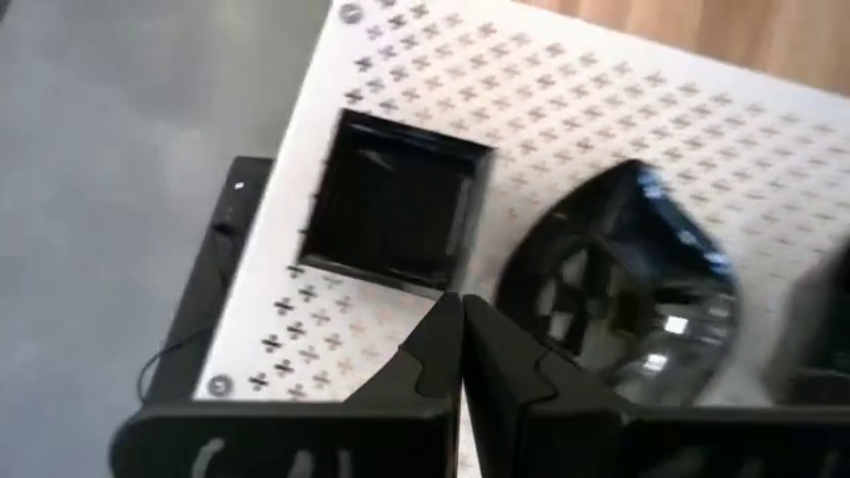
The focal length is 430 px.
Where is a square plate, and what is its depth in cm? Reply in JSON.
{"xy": [392, 219], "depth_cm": 16.6}
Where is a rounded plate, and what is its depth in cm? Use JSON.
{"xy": [624, 292], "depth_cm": 15.5}
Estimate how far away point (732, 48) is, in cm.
19.0
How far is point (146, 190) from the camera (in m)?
0.917
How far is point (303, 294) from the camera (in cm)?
17.4
